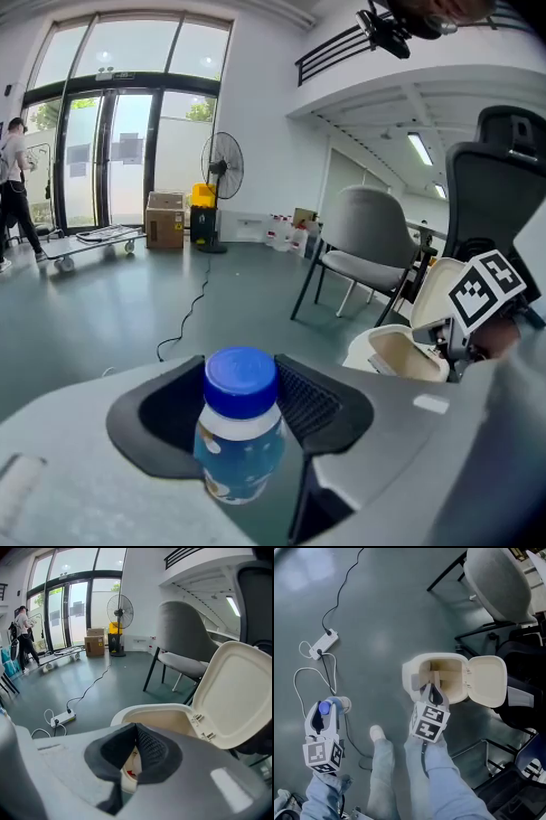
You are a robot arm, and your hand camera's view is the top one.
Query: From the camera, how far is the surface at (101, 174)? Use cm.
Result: 154 centimetres
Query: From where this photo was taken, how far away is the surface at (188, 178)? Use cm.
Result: 237 centimetres
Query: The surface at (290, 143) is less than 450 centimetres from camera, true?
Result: Yes
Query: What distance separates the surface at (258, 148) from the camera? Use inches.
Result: 99 inches
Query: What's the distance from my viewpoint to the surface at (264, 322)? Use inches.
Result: 39 inches
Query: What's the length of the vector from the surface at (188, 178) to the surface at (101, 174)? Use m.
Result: 1.45 metres
